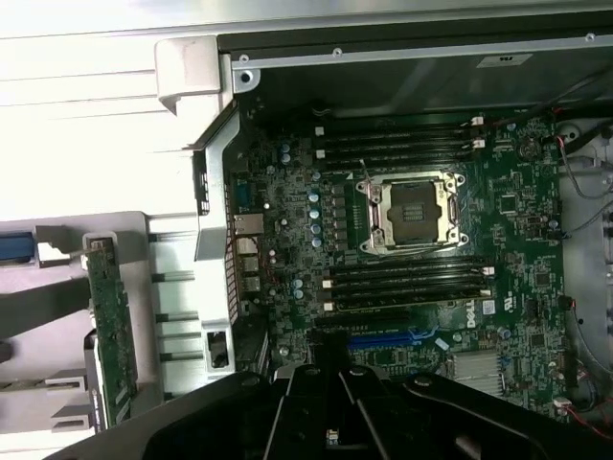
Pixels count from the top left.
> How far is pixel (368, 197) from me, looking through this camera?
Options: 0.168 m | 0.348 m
0.348 m
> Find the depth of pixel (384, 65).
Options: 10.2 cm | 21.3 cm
21.3 cm
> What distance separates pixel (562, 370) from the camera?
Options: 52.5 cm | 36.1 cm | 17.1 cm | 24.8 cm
36.1 cm
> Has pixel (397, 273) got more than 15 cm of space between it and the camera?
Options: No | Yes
Yes
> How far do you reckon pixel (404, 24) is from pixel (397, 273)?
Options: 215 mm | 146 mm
215 mm
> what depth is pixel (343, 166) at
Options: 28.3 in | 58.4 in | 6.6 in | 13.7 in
13.7 in
